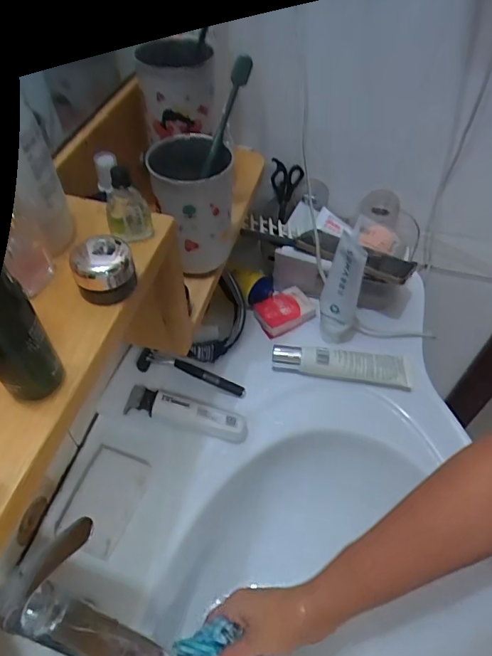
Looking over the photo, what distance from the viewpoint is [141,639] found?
36.2cm

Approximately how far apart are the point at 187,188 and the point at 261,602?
0.369 metres

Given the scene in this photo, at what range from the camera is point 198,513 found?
1.782 ft

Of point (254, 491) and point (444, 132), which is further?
point (444, 132)

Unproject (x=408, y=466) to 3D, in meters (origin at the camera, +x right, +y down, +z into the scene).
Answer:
(0.199, 0.169, 0.565)

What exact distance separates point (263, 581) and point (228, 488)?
115mm

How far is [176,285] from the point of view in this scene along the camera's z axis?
36.6cm

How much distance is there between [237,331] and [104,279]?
366 mm

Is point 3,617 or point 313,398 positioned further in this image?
point 313,398

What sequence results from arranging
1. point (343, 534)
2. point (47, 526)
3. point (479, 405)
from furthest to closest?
point (479, 405) > point (343, 534) > point (47, 526)

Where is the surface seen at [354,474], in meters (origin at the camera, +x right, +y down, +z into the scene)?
(0.134, 0.182, 0.571)

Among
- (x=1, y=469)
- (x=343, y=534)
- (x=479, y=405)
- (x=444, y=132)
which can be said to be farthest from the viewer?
(x=479, y=405)

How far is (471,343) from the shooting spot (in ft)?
2.816

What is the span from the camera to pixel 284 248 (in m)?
0.680

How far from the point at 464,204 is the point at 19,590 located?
693 mm

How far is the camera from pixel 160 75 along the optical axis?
1.328 feet

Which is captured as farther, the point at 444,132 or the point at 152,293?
the point at 444,132

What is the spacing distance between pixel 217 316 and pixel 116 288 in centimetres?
40.8

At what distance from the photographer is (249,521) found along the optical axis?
0.561 metres

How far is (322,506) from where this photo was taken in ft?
1.870

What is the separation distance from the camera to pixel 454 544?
0.377m

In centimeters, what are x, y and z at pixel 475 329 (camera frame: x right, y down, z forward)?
(41.6, 0.3, 83.7)

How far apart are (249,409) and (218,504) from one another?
11.9cm
